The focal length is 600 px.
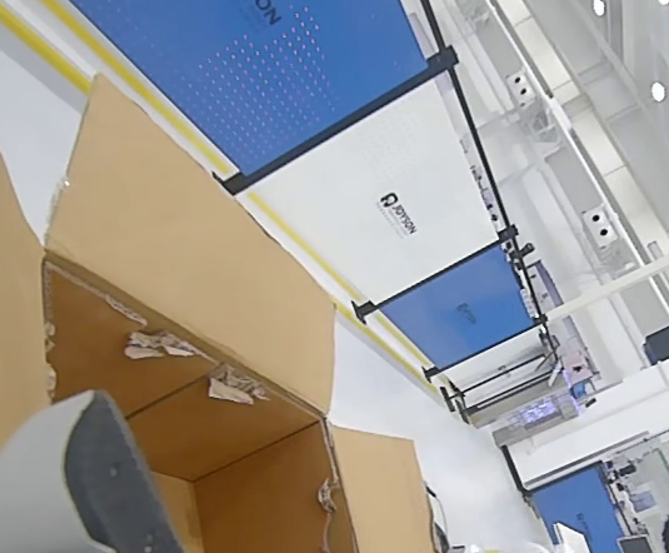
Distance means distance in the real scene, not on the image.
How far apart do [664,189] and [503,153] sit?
87.19 inches

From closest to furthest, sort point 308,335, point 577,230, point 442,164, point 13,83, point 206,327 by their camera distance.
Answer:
1. point 206,327
2. point 308,335
3. point 13,83
4. point 442,164
5. point 577,230

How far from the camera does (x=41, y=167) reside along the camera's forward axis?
177.0 cm

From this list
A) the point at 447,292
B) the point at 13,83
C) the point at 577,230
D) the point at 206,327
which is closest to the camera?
the point at 206,327

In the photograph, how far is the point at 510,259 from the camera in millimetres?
3874

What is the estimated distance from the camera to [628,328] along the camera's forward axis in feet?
23.221

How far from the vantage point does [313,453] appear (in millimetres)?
537

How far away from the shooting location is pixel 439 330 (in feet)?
14.421

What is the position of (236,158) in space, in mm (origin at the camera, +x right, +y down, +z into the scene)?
(-409, -492, 2793)

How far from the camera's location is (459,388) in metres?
5.399

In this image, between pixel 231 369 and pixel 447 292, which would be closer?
pixel 231 369

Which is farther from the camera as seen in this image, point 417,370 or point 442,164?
point 417,370

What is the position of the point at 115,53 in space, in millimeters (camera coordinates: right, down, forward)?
(-744, -749, 2335)

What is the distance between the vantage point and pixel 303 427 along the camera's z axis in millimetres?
555

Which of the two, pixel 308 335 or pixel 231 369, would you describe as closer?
pixel 231 369

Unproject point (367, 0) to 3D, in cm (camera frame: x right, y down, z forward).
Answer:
(12.4, -97.3, 237.9)

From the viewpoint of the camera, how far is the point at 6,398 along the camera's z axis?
224 mm

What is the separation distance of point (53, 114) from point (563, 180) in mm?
7020

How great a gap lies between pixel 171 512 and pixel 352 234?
2.859m

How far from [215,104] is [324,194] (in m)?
0.710

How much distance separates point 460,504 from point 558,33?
24.255 feet

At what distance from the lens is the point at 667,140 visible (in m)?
8.103

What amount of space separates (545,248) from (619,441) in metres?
2.621
